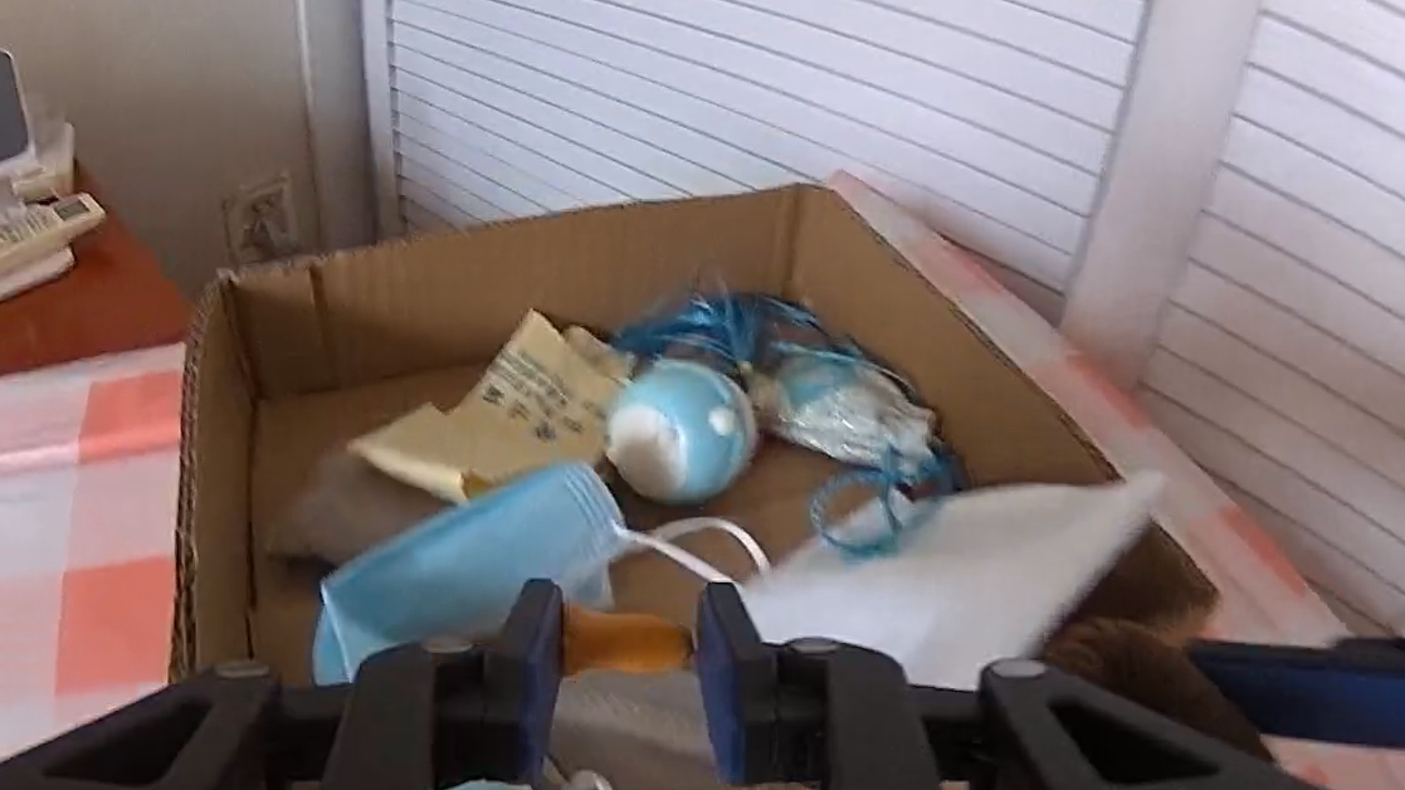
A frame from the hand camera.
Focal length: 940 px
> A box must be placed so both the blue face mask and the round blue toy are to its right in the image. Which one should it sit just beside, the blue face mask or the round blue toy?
The blue face mask
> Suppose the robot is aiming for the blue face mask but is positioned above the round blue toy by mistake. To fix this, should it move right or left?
Left
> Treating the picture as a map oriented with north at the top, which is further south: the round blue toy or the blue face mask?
The blue face mask
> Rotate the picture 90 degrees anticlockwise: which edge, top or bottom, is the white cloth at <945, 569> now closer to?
Top
